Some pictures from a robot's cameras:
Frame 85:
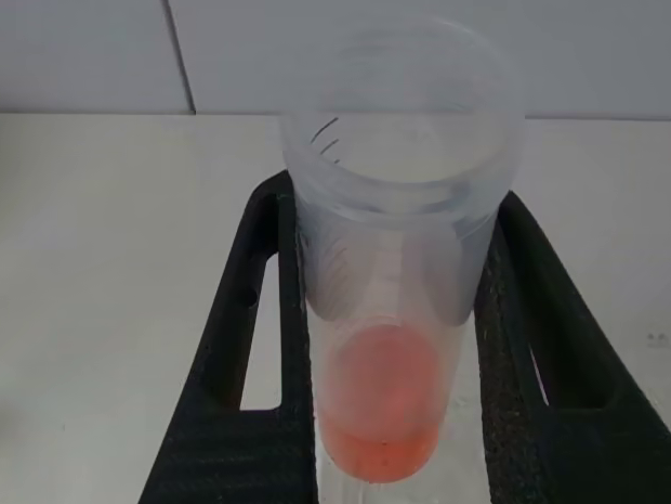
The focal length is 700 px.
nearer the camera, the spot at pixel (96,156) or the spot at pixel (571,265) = The spot at pixel (571,265).
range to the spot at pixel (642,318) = 30.6 cm.
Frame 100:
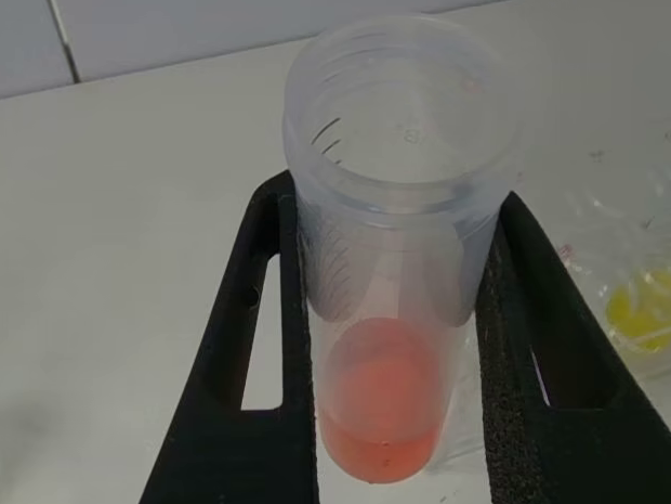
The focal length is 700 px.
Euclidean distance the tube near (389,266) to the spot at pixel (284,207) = 2.2 cm.
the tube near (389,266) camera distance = 10.5 cm.
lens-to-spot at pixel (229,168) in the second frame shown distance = 36.4 cm.
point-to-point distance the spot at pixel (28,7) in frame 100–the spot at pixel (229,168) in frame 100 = 12.8 cm.
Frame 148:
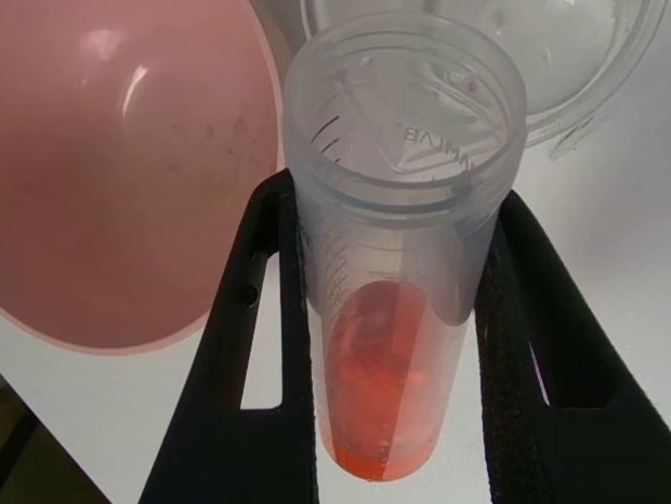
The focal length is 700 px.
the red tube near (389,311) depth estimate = 11.3 cm.
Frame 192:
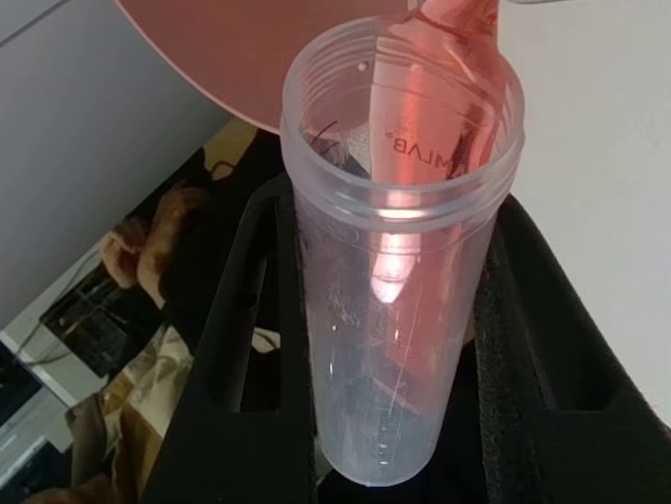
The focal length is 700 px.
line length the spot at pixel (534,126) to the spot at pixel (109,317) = 191.8 cm.
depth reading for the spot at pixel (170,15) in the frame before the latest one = 26.7 cm.
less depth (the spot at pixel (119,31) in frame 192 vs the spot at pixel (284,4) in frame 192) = The spot at pixel (284,4) in frame 192.
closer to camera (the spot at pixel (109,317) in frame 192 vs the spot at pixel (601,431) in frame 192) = The spot at pixel (601,431) in frame 192.
